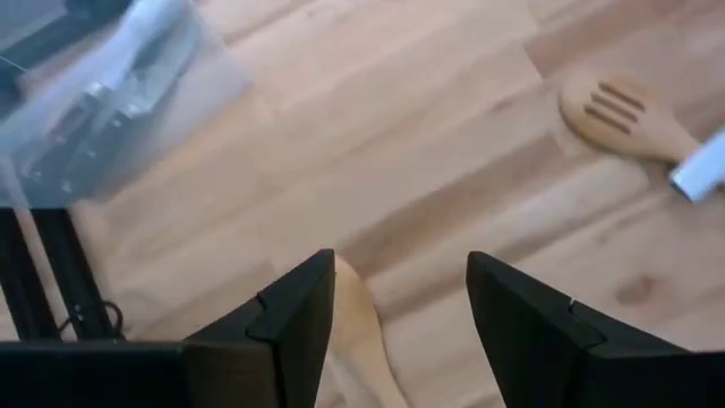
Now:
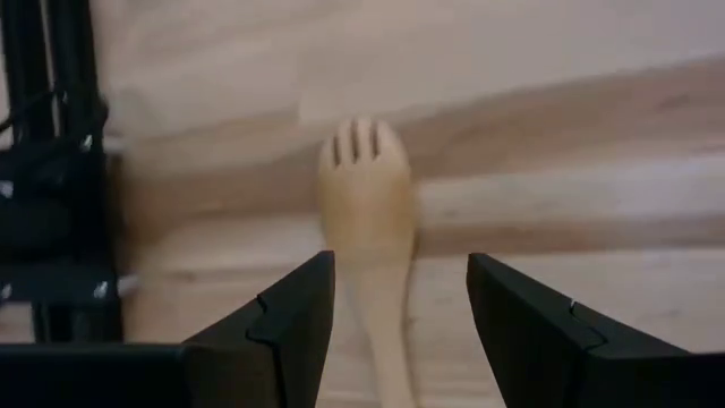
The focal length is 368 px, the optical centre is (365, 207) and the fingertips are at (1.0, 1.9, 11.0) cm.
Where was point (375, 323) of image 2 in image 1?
[374, 381]
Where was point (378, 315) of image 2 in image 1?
[374, 375]
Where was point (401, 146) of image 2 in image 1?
[346, 262]
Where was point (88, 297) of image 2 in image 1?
out of view
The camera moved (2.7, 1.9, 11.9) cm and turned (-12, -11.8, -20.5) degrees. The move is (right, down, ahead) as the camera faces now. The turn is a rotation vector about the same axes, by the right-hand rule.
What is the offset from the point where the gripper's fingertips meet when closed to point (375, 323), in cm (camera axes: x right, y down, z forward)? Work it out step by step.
Same point in image 1: (374, 381)
Lens distortion: small
With the camera's turn undone = (374, 381) rotated by (12, 11.8, 20.5) degrees = (401, 302)
Disparity in x = 401 - 375 = 26 px
Pixels from centre = 401 - 365 = 36 px
Depth = (focal length × move right - pixels from centre × move ahead) / disparity = (368 × 2.7 - 36 × 11.9) / 26 = (993.6 - 428.4) / 26 = 565.2 / 26 = 21.7 cm
Right of the camera = (x - centre x) × depth / focal length = (375 - 365) × 21.7 / 368 = 0.6 cm
Down from the camera = (y - centre y) × depth / focal length = (323 - 207) × 21.7 / 368 = 6.8 cm
Offset = (right, down, depth) - fingertips = (0.6, 6.8, 21.7) - (1.0, 1.9, 11.0) = (-0.4, 4.9, 10.7) cm
If I closed now, would that point be between the fingertips? no
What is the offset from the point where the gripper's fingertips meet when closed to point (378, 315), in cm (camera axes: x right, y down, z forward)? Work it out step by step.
Same point in image 1: (374, 375)
Lens distortion: small
With the camera's turn undone = (374, 375) rotated by (12, 11.8, 20.5) degrees = (403, 297)
Disparity in x = 403 - 378 = 25 px
Pixels from centre = 403 - 365 = 38 px
Depth = (focal length × move right - pixels from centre × move ahead) / disparity = (368 × 2.7 - 38 × 11.9) / 25 = (993.6 - 452.2) / 25 = 541.4 / 25 = 21.7 cm
Right of the camera = (x - centre x) × depth / focal length = (378 - 365) × 21.7 / 368 = 0.8 cm
Down from the camera = (y - centre y) × depth / focal length = (315 - 207) × 21.7 / 368 = 6.4 cm
Offset = (right, down, depth) - fingertips = (0.8, 6.4, 21.7) - (1.0, 1.9, 11.0) = (-0.2, 4.5, 10.7) cm
If I closed now, would that point be between the fingertips? no
